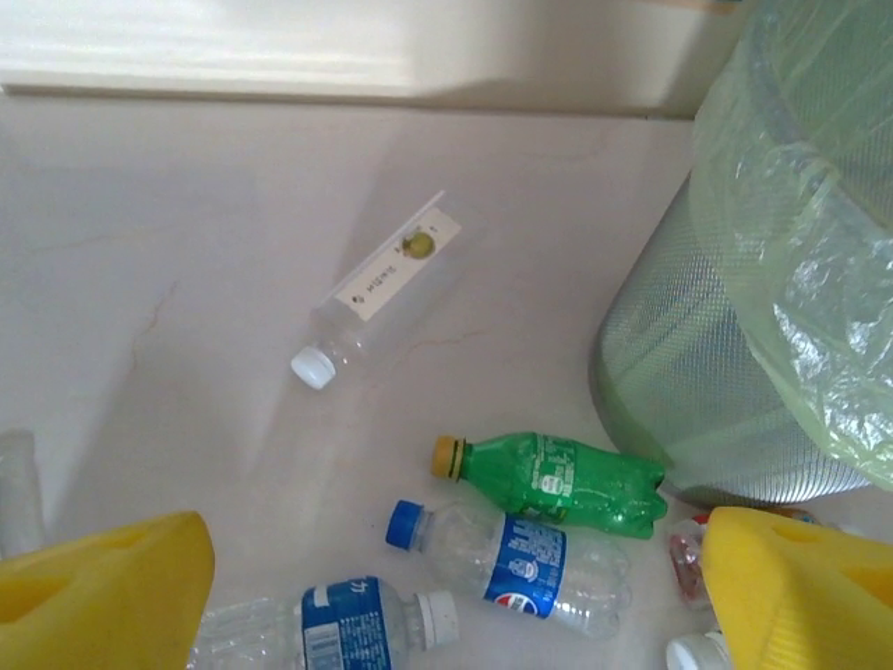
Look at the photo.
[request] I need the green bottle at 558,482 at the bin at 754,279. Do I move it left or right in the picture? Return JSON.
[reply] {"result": "right"}
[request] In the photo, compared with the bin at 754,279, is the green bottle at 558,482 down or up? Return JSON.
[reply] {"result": "down"}
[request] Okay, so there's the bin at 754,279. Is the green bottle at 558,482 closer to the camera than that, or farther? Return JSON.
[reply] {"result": "farther"}
